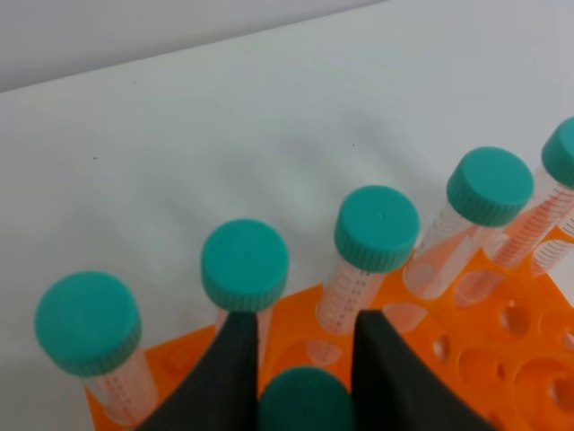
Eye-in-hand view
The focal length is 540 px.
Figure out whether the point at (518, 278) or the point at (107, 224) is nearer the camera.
the point at (518, 278)
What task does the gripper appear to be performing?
Picking or placing a capped tube
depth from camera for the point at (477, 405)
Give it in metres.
0.169 m
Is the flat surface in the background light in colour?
Yes
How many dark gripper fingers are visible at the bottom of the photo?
Two
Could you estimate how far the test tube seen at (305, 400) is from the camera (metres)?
0.108 m
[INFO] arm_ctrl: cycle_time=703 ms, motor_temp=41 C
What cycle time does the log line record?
703 ms
